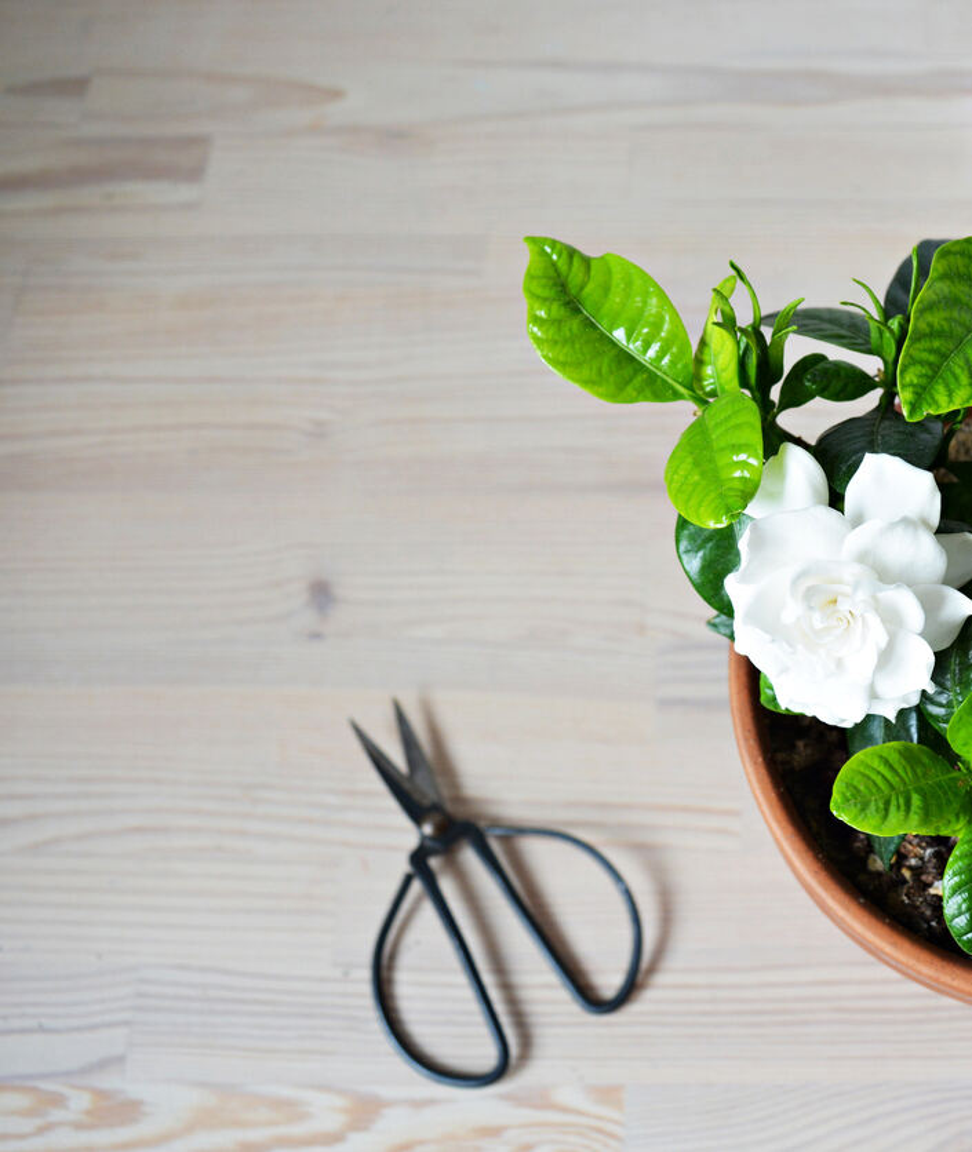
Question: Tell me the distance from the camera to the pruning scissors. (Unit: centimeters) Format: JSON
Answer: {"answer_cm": 84.2}

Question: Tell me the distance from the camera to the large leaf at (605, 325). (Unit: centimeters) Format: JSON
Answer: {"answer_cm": 58.0}

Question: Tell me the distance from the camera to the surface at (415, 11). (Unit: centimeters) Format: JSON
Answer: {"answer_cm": 114.2}

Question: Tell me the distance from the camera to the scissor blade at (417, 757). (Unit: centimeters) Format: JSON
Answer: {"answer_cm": 86.9}

